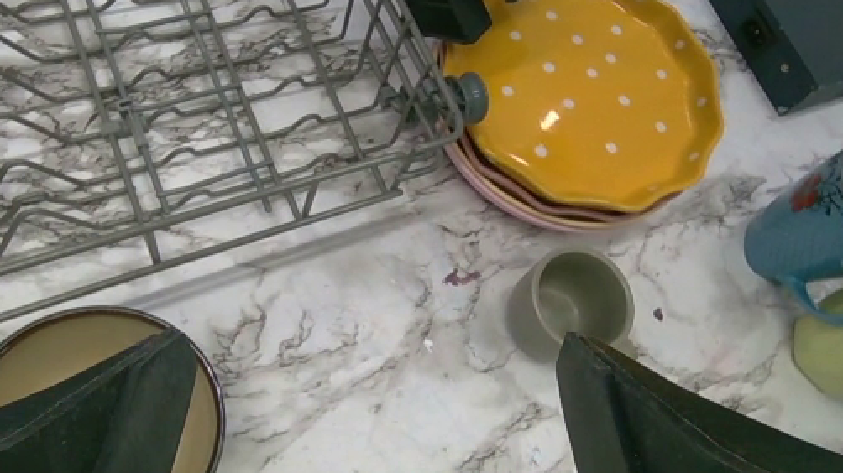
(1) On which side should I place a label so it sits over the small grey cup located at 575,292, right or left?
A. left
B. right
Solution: B.
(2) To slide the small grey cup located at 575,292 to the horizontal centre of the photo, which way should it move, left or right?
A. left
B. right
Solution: A.
